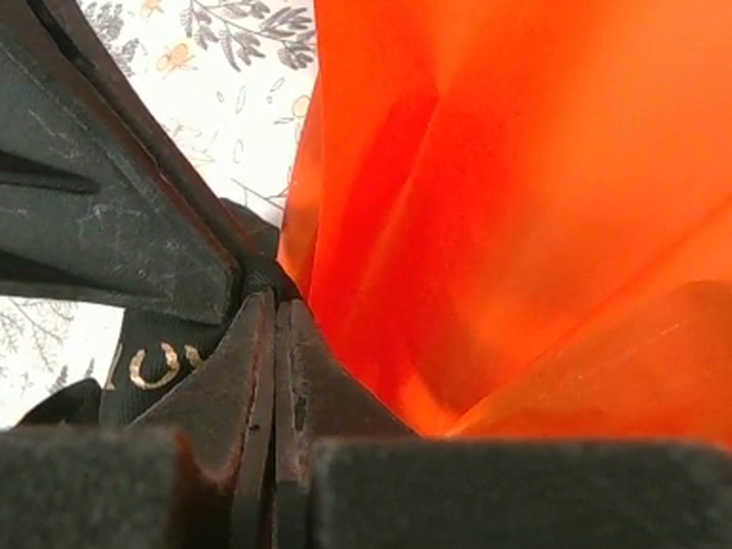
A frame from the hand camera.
the spot at pixel x=658, y=346 z distance from camera = 18 cm
the spot at pixel x=238, y=164 depth from viewpoint = 30 cm
the spot at pixel x=478, y=251 range from camera = 21 cm
farther of the spot at pixel x=426, y=371 and the spot at pixel x=681, y=428 = the spot at pixel x=426, y=371
